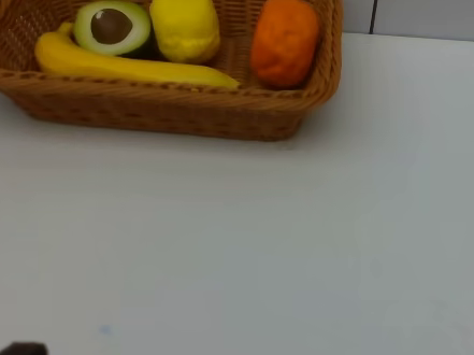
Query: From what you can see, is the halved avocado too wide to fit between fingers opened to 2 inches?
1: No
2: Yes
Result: 2
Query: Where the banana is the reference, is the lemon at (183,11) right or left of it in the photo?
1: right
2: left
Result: 1
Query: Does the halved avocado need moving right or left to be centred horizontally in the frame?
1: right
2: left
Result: 1
